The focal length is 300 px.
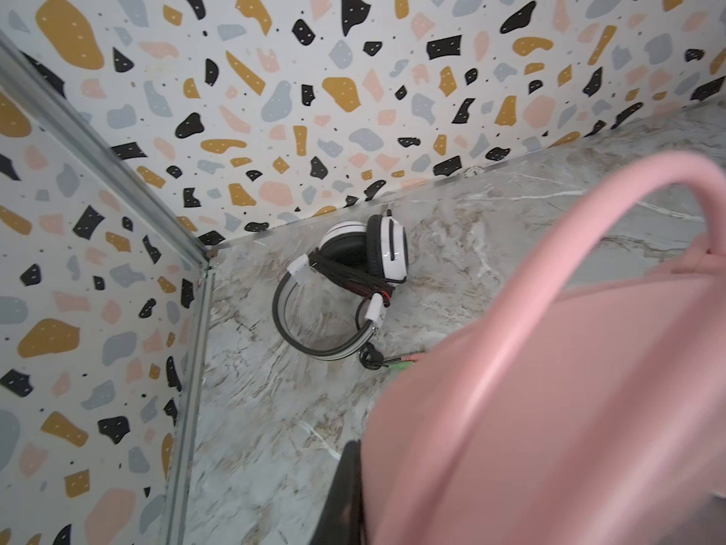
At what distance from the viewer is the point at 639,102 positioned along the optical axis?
0.562 meters

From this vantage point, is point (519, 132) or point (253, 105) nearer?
point (253, 105)

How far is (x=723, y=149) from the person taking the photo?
487mm

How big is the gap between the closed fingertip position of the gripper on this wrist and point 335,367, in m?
0.352

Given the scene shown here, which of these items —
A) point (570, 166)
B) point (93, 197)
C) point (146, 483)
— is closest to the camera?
point (146, 483)

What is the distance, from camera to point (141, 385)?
0.456m

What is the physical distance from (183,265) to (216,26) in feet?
1.273

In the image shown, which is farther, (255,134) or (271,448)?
(255,134)

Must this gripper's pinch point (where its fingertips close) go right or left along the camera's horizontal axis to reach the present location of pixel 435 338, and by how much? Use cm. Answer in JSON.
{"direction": "right", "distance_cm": 10.0}

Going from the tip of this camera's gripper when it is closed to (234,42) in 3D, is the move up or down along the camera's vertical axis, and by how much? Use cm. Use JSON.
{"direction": "up", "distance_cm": 32.9}

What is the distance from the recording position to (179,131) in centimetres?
47.9

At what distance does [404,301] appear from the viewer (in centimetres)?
46.5

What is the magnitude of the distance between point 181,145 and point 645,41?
751mm

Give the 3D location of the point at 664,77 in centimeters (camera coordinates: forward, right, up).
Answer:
(53.3, 53.5, 32.1)

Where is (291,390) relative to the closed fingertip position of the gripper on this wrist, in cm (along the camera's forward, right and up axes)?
(33.9, -10.4, -10.2)

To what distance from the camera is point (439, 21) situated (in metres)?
0.430

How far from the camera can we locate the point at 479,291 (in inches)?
17.59

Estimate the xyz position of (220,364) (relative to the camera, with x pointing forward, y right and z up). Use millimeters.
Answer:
(478, -220, -135)

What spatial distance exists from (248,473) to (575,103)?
0.761m

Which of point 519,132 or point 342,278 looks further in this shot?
point 519,132

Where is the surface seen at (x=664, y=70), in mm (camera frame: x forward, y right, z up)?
(524, 525, 328)

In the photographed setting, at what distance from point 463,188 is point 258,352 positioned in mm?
445

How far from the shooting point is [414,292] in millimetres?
471

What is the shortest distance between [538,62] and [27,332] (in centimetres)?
75.7

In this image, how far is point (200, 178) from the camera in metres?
0.541

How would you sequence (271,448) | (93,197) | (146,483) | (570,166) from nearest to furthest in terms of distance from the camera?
(271,448), (146,483), (93,197), (570,166)

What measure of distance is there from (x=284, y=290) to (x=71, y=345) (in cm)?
25.5
